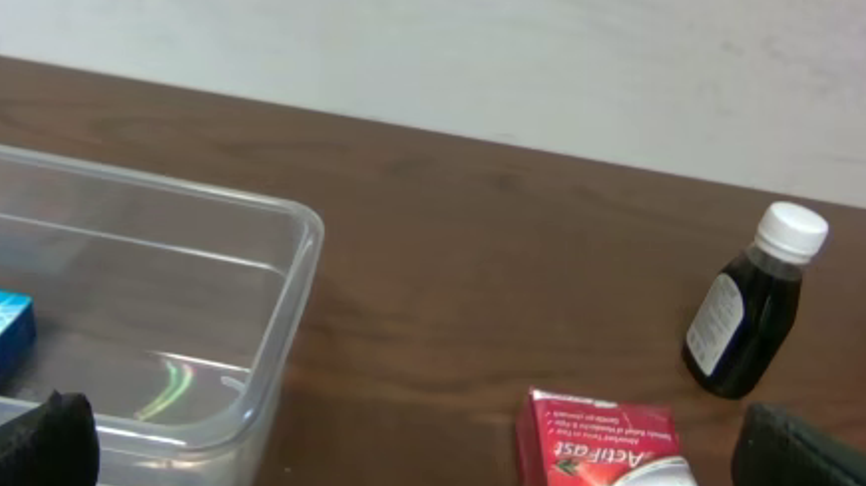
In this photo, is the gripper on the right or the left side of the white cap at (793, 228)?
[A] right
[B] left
[B]
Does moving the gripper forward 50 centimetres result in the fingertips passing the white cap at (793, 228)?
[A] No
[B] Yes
[B]
